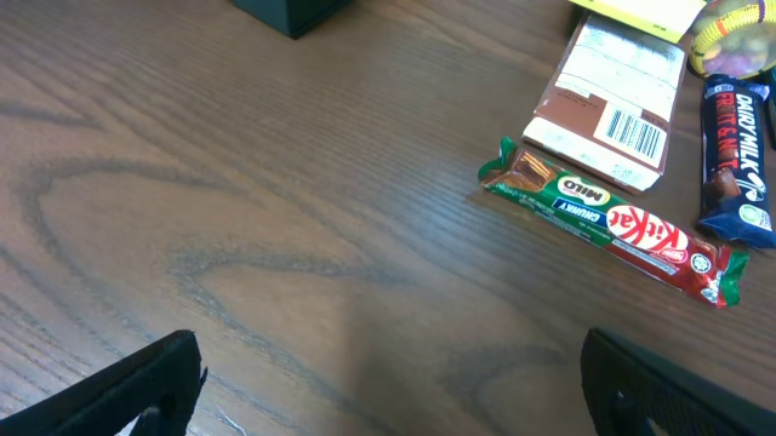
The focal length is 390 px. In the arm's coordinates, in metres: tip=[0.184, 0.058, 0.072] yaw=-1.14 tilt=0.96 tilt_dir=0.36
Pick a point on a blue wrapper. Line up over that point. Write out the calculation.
Blue wrapper: at (736, 217)
Where the gripper would land: (365, 397)
Gap right in the image ≈ 0.194 m
Gap up in the image ≈ 0.088 m
Image right, in the arm's axes = (cos(yaw), sin(yaw)) = (cos(-1.14), sin(-1.14)) = (0.418, -0.909)
Image up, in the arm's axes = (-sin(yaw), cos(yaw)) = (0.909, 0.418)
Move = gap right · image right + gap up · image up = 0.194 · (0.418, -0.909) + 0.088 · (0.909, 0.418) = (0.161, -0.140) m
Goal = tip + move = (0.184, 0.058) + (0.161, -0.140) = (0.345, -0.082) m
Length of the move = √(0.161² + (-0.140)²) = 0.213 m
Lined up already (within 0.02 m)? 0.213 ≥ 0.02, so no
